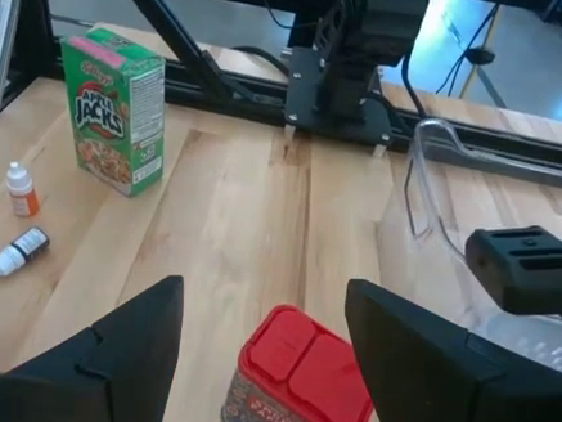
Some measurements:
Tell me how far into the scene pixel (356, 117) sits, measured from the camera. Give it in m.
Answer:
about 0.501 m
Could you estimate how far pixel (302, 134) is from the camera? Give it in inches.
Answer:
about 19.8 in
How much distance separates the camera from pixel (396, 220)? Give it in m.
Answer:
about 0.426 m
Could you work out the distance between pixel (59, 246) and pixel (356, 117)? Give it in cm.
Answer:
about 35.1 cm
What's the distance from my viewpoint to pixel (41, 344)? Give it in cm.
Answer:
about 25.3 cm
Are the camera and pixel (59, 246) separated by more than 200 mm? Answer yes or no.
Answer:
yes
